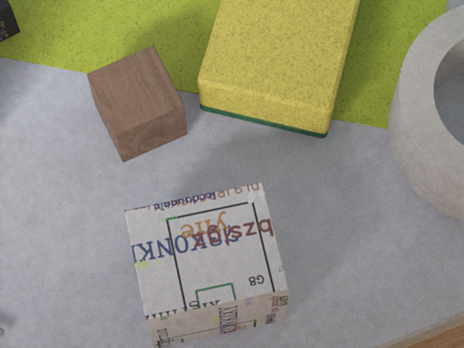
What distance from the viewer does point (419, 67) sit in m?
0.60

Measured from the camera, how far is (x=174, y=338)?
1.902 feet

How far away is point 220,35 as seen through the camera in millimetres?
616

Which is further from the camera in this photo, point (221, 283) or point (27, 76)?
point (27, 76)

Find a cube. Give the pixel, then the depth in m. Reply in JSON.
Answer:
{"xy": [138, 103], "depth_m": 0.599}

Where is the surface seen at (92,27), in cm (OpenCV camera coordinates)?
(-8.0, -8.4, 66.0)

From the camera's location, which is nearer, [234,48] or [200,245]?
[200,245]

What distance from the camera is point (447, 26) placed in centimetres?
60.4

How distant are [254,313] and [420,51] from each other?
6.36 inches

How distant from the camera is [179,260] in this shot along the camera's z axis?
1.790 feet

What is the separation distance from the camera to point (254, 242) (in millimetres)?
549

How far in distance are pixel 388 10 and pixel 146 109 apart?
16.2cm

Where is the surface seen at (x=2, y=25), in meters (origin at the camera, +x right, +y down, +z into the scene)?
(-0.128, -0.083, 0.643)

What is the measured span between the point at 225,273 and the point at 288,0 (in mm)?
167

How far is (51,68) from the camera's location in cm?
65.2

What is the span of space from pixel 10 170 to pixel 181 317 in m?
0.14

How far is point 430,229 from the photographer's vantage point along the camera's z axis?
2.017 feet

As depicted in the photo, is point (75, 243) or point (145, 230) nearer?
point (145, 230)
